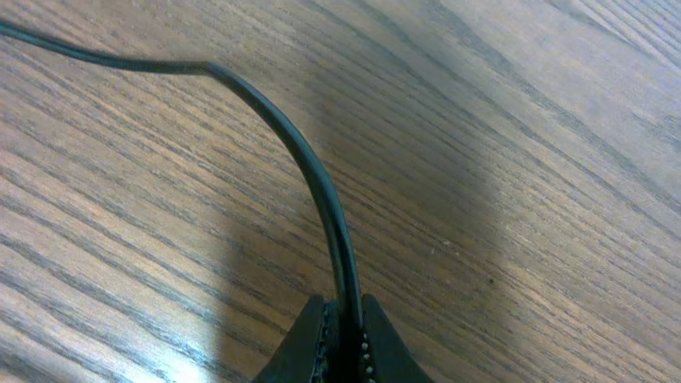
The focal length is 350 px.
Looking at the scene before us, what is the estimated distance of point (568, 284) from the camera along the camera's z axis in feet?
0.50

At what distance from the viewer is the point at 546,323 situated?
0.14m

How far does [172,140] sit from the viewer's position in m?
0.13

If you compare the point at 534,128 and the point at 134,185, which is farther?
the point at 534,128

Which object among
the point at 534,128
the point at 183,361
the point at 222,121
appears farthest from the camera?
the point at 534,128

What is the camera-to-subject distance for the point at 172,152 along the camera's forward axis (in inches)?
5.17

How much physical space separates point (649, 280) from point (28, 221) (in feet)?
0.84

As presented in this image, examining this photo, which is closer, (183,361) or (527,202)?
(183,361)

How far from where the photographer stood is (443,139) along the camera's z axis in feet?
0.51

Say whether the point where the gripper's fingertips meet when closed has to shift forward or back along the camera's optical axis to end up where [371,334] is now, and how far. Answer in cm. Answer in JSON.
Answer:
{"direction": "back", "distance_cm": 2.4}

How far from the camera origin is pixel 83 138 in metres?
0.13

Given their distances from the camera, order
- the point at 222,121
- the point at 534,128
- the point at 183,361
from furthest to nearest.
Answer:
the point at 534,128
the point at 222,121
the point at 183,361

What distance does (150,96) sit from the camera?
0.13m

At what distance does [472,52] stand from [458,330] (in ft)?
0.42

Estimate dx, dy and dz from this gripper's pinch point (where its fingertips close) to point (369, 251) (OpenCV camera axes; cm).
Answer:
(1.2, -1.0, 4.2)

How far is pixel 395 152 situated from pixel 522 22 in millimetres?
106

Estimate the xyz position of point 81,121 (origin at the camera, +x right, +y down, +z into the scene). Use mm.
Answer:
(-97, -26, 127)

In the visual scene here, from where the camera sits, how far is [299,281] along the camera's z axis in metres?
0.13

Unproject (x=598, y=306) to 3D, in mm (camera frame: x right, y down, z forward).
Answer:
(113, 51, 152)

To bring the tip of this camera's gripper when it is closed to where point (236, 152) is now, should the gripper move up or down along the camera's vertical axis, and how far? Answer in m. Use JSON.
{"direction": "up", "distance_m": 0.049}

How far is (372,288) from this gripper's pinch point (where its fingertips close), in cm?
4.1

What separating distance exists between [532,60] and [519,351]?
0.458 feet

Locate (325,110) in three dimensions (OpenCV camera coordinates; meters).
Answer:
(-0.008, -0.035, 0.147)

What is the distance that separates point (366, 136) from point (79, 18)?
0.407 feet

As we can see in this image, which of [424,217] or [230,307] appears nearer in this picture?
[230,307]

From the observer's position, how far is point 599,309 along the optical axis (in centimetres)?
15.1
